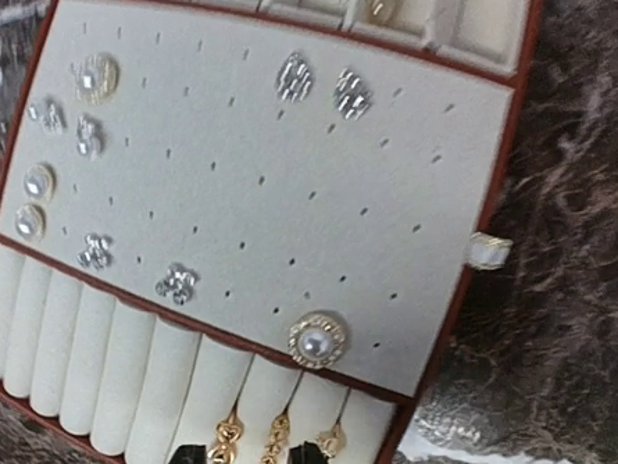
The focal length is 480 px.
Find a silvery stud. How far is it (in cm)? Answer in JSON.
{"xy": [352, 96], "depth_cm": 12.1}
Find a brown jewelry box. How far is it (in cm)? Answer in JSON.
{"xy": [515, 82], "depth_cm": 10.9}
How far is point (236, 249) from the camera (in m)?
0.131
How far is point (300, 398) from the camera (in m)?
0.130
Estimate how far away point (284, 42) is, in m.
0.125
